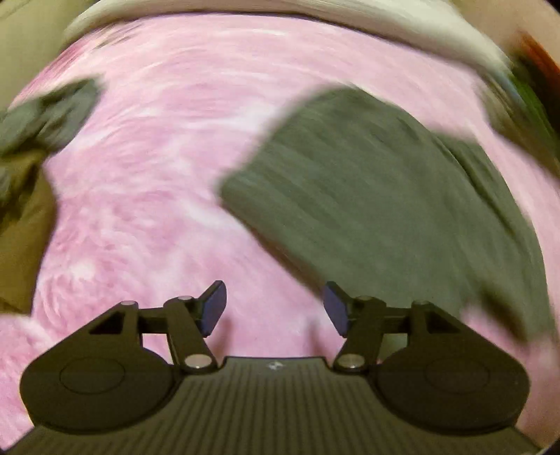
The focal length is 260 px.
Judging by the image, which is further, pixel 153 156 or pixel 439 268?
pixel 153 156

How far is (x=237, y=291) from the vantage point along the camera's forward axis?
0.680ft

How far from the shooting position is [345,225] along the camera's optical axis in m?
0.233

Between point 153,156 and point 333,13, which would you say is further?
point 333,13

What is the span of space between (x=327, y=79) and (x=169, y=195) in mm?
297

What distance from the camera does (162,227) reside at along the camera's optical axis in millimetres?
226

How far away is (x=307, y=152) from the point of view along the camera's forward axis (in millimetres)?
268

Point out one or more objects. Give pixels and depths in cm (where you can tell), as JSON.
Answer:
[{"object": "grey-green garment", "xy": [378, 195], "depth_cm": 25.3}, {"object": "crumpled grey-green cloth", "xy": [46, 116]}, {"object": "pink rose-patterned bedspread", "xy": [168, 147], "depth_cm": 26.9}]

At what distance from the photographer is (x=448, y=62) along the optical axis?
511 millimetres

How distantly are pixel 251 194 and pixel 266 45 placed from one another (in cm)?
34.4

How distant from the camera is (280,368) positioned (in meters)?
0.061

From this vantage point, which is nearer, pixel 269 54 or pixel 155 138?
pixel 155 138

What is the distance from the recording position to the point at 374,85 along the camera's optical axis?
373 mm

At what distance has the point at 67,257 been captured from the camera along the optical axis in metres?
0.198

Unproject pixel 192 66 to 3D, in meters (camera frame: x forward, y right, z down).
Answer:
(0.349, -0.131, -0.258)

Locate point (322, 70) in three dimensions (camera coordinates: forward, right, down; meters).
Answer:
(0.373, 0.078, -0.259)

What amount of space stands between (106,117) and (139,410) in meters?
0.371

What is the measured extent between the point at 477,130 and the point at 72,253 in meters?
0.651
